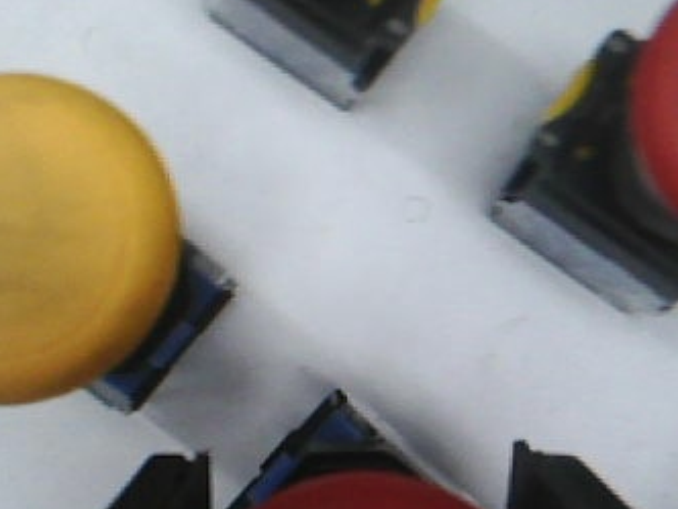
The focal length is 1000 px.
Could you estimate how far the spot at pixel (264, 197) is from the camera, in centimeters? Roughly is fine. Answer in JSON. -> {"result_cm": 19}
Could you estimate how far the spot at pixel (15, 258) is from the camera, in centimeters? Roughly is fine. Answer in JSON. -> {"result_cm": 11}
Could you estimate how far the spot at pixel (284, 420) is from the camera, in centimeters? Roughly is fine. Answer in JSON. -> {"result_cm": 19}
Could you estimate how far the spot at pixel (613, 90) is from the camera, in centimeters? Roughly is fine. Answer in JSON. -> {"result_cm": 16}
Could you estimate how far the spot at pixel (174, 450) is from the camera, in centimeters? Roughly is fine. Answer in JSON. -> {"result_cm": 19}
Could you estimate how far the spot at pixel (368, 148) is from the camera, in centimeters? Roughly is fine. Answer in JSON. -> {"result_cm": 19}
